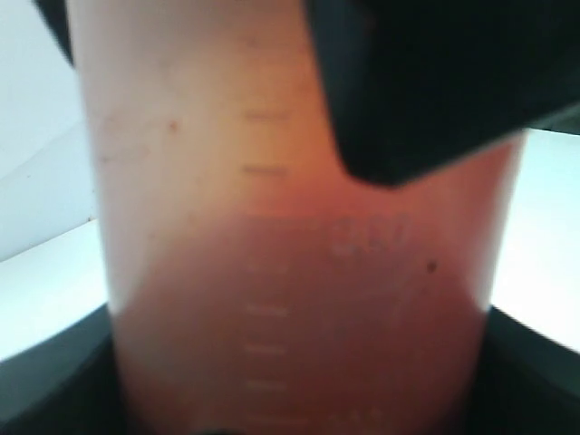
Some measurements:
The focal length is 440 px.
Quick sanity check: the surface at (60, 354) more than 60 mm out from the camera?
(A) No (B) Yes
(B)
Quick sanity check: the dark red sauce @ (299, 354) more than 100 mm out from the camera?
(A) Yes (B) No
(B)
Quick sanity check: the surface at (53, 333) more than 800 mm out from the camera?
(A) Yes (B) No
(B)
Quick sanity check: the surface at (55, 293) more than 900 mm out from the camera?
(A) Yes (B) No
(B)
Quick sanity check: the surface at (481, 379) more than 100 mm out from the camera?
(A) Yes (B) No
(B)
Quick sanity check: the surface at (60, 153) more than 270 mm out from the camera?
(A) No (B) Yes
(B)
